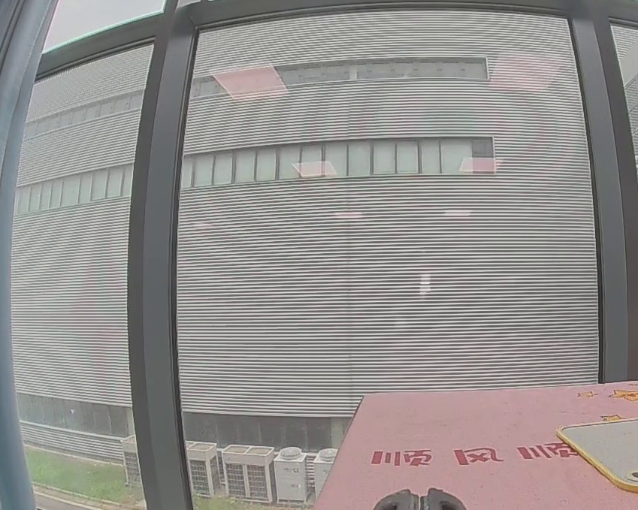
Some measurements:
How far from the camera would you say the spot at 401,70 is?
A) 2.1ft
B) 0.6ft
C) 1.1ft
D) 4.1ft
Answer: D)
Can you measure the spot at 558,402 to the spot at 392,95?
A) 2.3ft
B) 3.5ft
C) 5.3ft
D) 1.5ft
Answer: B)
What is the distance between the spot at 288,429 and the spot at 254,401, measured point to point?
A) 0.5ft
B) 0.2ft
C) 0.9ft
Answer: A)
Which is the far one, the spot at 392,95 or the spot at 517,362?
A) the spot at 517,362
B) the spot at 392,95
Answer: B)
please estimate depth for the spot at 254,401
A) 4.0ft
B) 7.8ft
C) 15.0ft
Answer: A)
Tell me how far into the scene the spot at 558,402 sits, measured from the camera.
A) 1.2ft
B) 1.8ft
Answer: B)
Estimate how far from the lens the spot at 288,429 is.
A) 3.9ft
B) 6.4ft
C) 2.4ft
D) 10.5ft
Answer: A)
